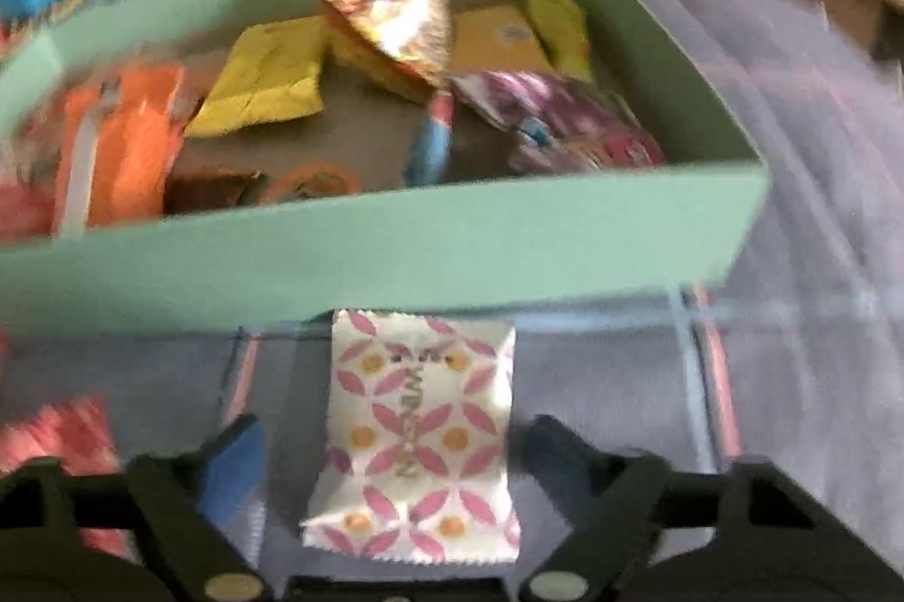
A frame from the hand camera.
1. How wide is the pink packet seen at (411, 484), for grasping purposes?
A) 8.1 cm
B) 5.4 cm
B
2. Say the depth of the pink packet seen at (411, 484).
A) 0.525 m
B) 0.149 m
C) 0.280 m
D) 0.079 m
B
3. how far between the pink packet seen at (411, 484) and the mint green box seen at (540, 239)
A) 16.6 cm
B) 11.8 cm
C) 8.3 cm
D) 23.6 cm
C
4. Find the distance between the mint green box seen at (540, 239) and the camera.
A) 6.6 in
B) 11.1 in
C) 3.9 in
A
